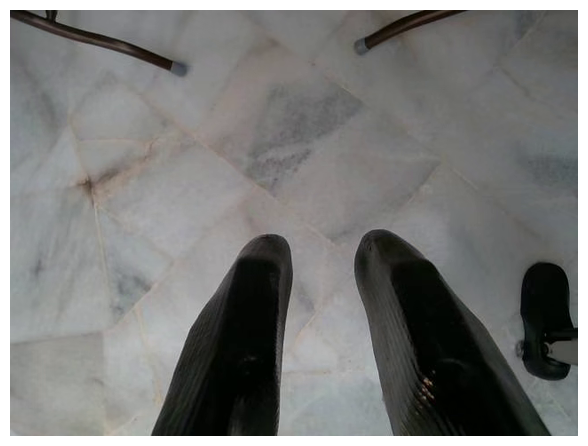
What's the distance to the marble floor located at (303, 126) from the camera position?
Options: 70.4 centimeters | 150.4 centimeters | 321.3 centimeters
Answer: 70.4 centimeters
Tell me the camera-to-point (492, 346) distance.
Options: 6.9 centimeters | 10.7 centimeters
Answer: 6.9 centimeters
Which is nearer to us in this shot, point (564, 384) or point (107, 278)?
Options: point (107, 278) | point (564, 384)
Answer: point (564, 384)
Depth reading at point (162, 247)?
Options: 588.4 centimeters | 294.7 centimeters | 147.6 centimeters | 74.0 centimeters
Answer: 74.0 centimeters
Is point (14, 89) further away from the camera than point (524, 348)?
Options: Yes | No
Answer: Yes
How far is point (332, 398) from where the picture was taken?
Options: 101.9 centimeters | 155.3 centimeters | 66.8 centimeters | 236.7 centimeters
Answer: 66.8 centimeters
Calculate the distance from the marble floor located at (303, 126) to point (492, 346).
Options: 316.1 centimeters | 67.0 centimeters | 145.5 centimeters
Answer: 67.0 centimeters
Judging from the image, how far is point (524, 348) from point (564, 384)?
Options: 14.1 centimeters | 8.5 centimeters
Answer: 8.5 centimeters
